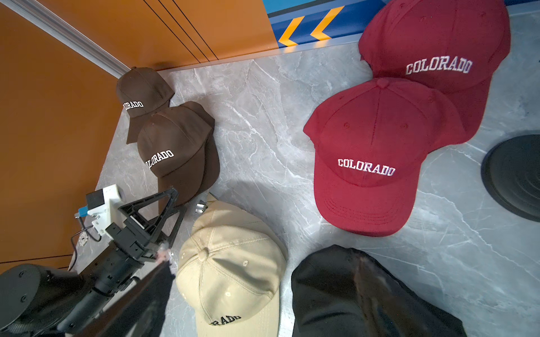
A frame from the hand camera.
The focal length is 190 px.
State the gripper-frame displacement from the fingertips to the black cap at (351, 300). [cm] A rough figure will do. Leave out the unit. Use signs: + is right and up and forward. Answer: (10, -14, 7)
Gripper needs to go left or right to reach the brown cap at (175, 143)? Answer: left
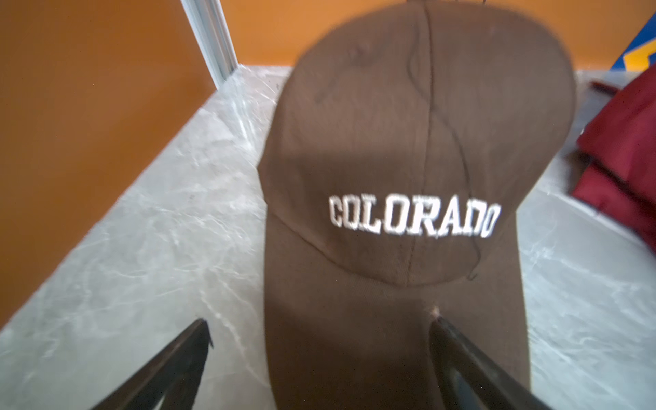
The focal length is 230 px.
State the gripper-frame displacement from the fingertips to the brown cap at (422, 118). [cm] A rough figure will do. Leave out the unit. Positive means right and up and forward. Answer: (4, 8, 2)
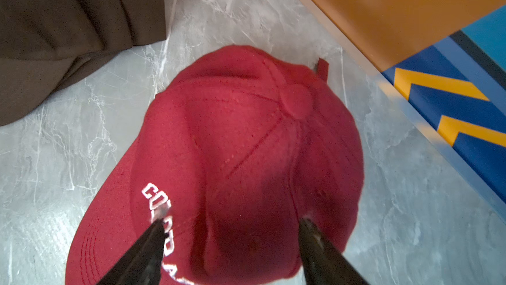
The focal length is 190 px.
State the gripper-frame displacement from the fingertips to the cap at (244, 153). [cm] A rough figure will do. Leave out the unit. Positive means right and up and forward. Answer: (1, 3, 1)
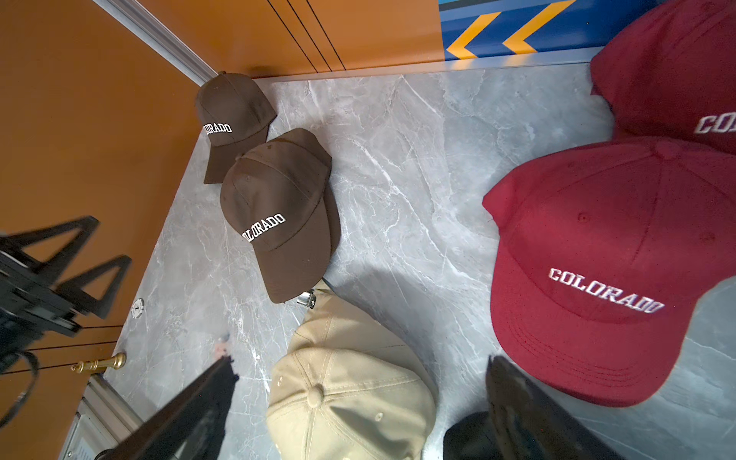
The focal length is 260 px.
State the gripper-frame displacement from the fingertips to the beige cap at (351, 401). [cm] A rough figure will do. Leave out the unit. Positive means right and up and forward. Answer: (-1, -15, 8)
